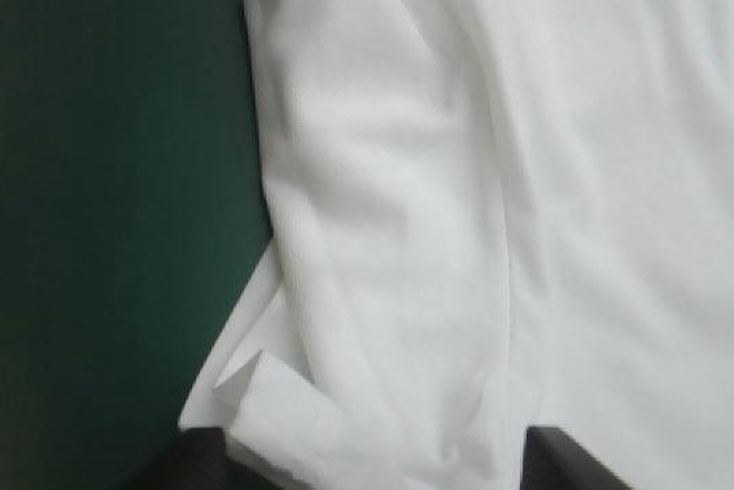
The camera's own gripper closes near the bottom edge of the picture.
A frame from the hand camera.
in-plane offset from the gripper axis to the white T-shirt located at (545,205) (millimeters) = right by 53, up by 24
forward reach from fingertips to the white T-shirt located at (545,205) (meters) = 0.105
